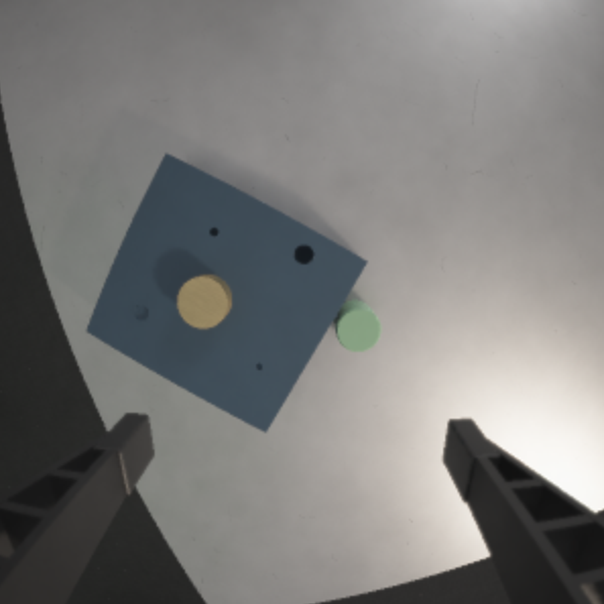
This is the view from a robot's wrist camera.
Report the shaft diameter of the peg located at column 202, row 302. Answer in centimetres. 3
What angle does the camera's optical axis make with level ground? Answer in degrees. 81
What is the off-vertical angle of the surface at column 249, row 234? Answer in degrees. 90
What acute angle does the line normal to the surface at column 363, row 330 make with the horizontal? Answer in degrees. 90
